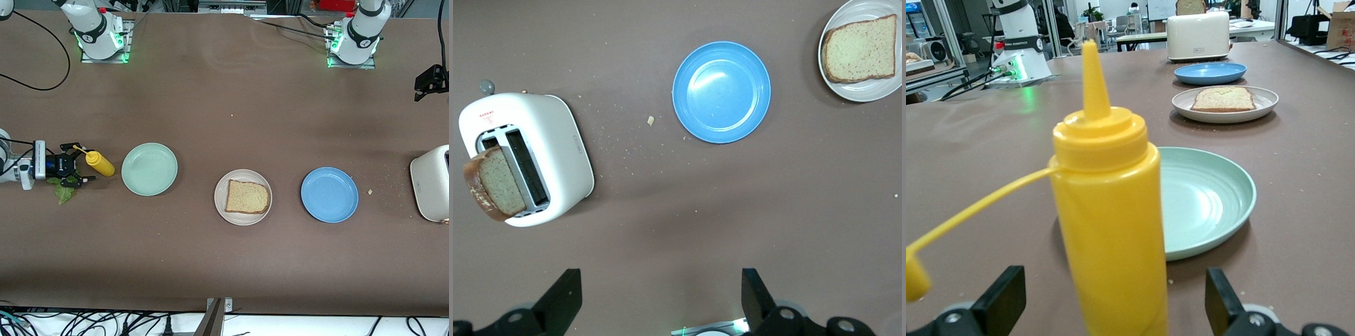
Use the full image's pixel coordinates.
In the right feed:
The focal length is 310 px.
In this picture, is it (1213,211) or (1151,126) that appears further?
(1151,126)

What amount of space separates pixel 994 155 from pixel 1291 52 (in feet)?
3.727

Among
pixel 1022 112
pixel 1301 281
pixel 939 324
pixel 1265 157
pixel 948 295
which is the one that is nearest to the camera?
pixel 939 324

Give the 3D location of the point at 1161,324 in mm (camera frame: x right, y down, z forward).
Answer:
(17, 82, 162)

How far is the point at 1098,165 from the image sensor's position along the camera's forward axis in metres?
0.112

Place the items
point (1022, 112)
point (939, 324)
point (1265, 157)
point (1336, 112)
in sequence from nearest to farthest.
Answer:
point (939, 324), point (1265, 157), point (1336, 112), point (1022, 112)

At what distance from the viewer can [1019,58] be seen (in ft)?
3.370

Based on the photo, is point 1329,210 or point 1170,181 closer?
point 1329,210

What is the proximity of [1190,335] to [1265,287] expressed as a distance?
0.069 metres

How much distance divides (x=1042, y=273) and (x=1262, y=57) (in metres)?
1.122

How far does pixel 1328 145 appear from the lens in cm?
41.7

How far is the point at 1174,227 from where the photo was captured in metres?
0.286

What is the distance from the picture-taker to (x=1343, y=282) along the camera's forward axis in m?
0.220

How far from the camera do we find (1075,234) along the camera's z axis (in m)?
0.128

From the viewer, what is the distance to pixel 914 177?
0.460m

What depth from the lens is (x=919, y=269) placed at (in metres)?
0.085

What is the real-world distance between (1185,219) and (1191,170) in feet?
0.299

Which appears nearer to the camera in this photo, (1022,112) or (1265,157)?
(1265,157)

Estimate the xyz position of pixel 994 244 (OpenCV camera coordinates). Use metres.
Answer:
(-0.133, 0.074, 0.303)

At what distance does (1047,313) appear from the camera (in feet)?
0.738

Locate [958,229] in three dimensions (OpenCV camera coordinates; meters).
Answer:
(-0.183, 0.065, 0.332)

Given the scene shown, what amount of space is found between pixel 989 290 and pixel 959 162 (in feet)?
1.414

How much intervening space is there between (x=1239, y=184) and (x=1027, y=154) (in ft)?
1.096
